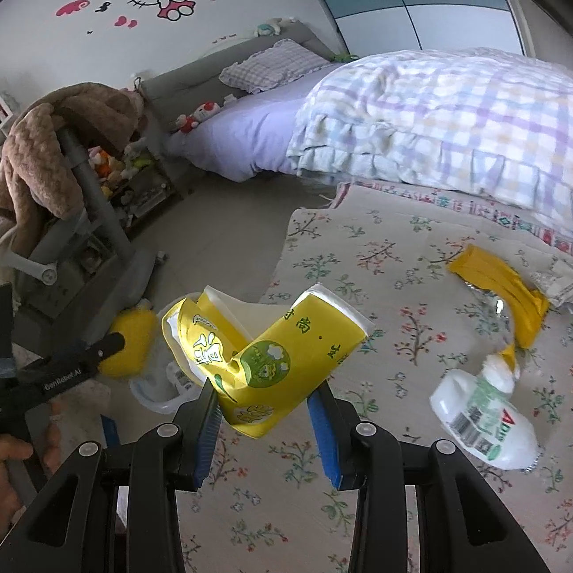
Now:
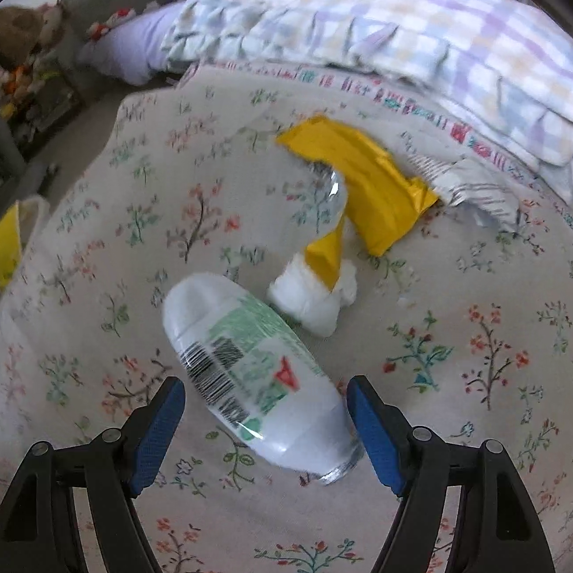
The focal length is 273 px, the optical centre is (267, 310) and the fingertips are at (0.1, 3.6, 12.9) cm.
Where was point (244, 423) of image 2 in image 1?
[491, 450]
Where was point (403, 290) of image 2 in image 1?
[537, 366]
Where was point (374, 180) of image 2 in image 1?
[518, 299]
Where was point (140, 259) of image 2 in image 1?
[377, 364]
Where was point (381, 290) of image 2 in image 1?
[528, 369]
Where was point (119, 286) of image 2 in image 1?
[364, 385]
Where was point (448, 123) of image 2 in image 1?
[540, 230]
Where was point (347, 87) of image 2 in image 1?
[473, 211]
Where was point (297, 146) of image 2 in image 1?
[468, 277]
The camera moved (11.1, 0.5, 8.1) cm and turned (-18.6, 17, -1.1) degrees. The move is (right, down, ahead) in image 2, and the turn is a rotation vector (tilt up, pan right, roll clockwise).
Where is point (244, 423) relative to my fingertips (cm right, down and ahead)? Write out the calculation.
Same point in image 1: (491, 450)
Lens distortion: too large to triangulate
Estimated depth ≈ 9.9 cm
Right of the camera ≈ -0.9 cm
Down from the camera ≈ 4.4 cm
Offset = (right, down, depth) - fingertips = (-0.9, 4.4, 9.9) - (0.1, 3.6, 12.9) = (-1.0, 0.8, -3.0) cm
Between the fingers? maybe
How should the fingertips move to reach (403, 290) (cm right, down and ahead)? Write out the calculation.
Same point in image 1: (537, 366)
Lens distortion: too large to triangulate
Estimated depth ≈ 13.6 cm
Right of the camera ≈ 7.5 cm
Down from the camera ≈ -1.1 cm
Offset = (right, down, depth) - fingertips = (7.5, -1.1, 13.6) - (0.1, 3.6, 12.9) = (7.4, -4.7, 0.7) cm
Between the fingers? no
